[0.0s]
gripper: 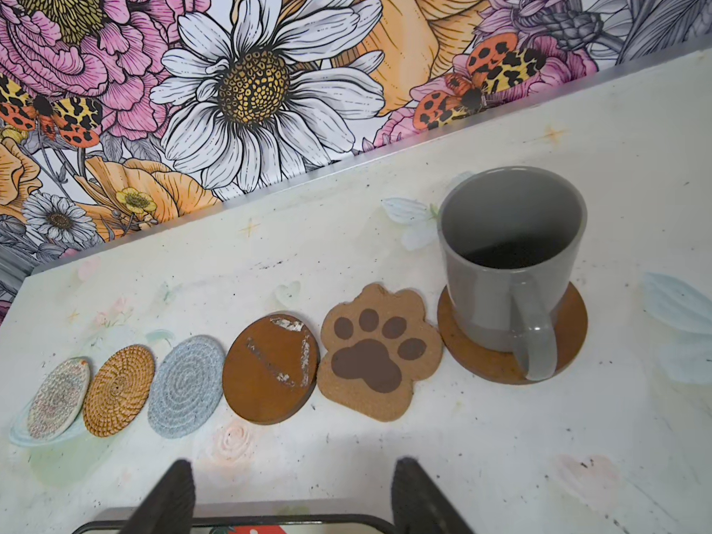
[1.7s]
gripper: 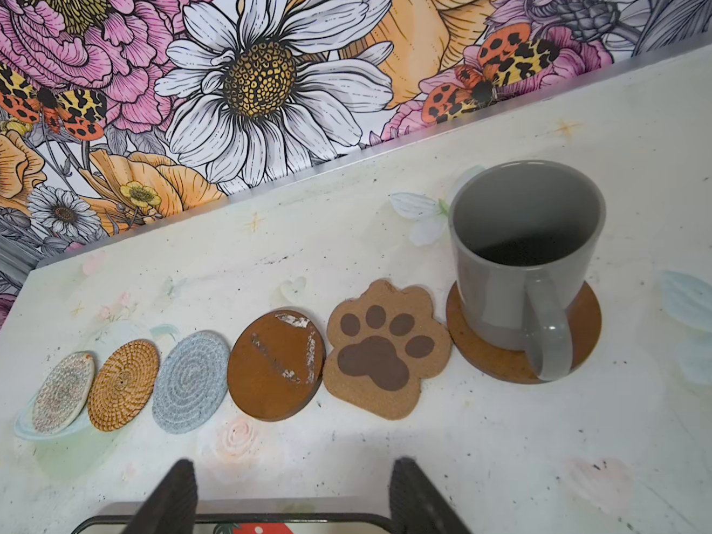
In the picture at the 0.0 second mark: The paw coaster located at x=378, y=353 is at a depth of 350 mm.
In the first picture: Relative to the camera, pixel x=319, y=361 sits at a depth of 363 mm.
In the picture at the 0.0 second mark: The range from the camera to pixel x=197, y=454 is 346 mm.
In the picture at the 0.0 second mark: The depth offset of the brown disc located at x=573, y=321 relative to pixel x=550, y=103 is -148 mm.
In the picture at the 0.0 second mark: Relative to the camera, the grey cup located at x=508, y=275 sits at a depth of 227 mm.
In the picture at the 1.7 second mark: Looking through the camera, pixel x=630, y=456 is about 273 mm away.
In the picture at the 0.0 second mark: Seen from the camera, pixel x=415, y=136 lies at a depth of 524 mm.
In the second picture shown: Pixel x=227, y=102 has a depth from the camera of 464 mm.
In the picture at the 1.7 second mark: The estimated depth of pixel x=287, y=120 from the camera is 494 mm.
